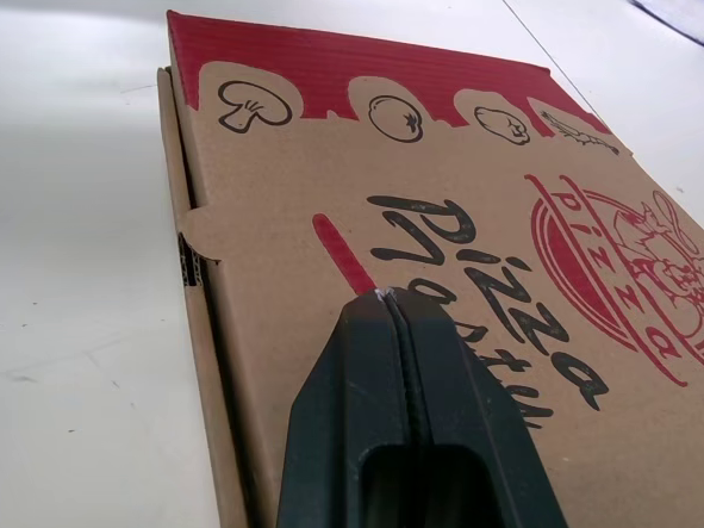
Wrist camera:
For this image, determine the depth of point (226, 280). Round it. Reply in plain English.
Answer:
The camera is 10 centimetres from point (226, 280).
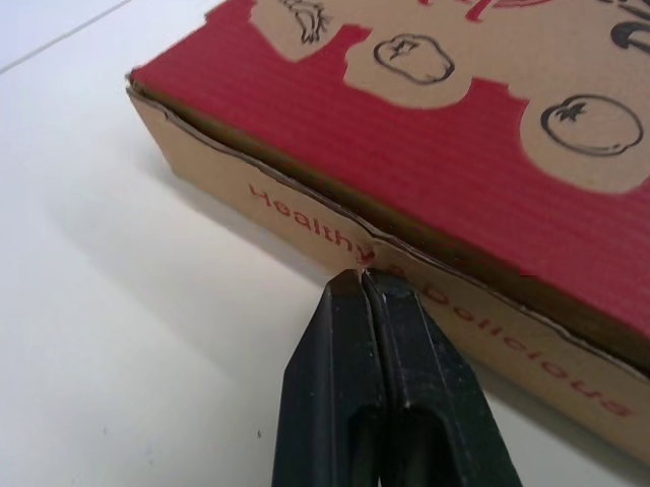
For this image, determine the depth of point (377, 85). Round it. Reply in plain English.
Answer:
The camera is 10 centimetres from point (377, 85).
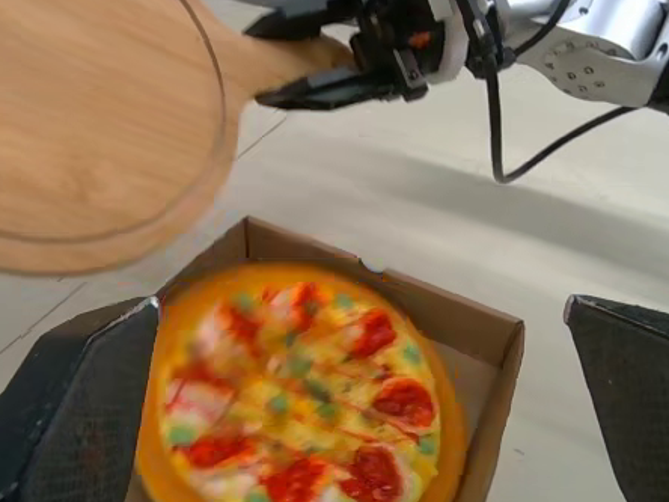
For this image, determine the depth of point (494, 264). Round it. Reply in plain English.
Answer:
The camera is 43 centimetres from point (494, 264).
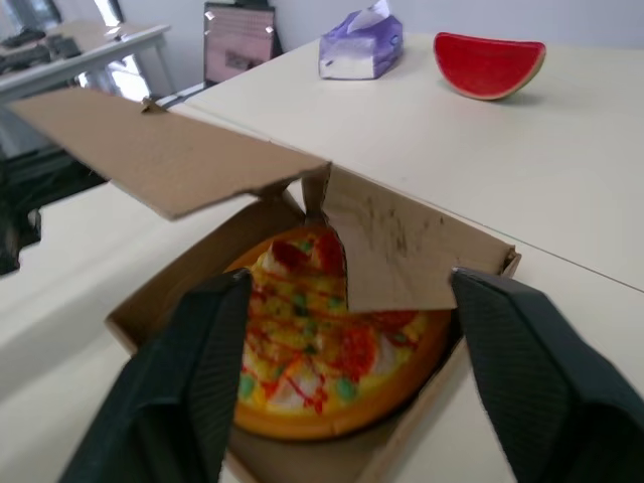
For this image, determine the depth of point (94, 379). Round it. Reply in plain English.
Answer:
The camera is 27 centimetres from point (94, 379).
